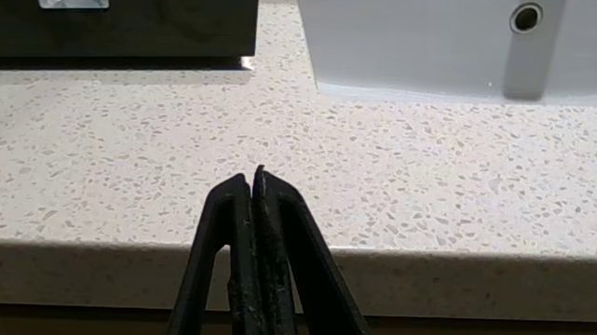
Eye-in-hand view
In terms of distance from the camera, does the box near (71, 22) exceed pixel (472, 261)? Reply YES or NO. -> YES
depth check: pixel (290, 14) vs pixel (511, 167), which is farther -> pixel (290, 14)
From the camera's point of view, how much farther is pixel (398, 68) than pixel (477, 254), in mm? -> ~435 millimeters
